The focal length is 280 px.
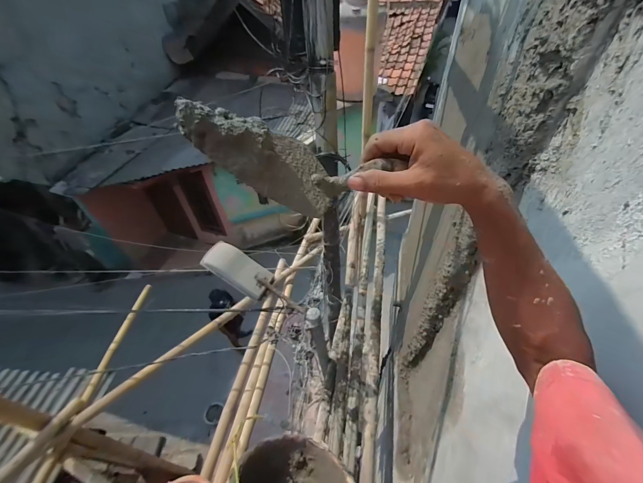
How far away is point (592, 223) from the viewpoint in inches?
15.31

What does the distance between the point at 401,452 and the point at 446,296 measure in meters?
0.78

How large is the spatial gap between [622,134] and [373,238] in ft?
5.46

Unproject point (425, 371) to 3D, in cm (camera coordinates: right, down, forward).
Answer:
(40.8, 51.1, 111.1)

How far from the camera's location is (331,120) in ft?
3.52

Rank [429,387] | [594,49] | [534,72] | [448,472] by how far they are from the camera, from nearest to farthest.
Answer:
[594,49], [534,72], [448,472], [429,387]

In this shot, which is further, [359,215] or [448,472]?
[359,215]

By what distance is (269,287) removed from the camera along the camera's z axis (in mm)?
1230

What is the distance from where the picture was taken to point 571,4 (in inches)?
16.18

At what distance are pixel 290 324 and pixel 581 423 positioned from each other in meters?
1.10

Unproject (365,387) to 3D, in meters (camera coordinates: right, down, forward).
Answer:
(0.214, 0.715, 1.384)

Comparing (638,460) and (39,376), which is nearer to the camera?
(638,460)

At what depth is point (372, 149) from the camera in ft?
0.86

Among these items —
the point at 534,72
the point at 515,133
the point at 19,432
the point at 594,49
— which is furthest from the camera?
the point at 19,432

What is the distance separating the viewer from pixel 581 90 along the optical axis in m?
0.44

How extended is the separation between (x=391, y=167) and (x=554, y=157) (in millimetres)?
409

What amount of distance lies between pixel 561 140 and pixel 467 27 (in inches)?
33.90

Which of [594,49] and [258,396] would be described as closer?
[594,49]

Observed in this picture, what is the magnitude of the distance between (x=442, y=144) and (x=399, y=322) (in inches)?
62.66

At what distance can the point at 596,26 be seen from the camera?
393 millimetres

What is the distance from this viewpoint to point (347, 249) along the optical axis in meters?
1.95

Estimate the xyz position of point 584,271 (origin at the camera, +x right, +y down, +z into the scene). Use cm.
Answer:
(36.4, 4.2, 39.1)

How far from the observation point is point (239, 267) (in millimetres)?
1228
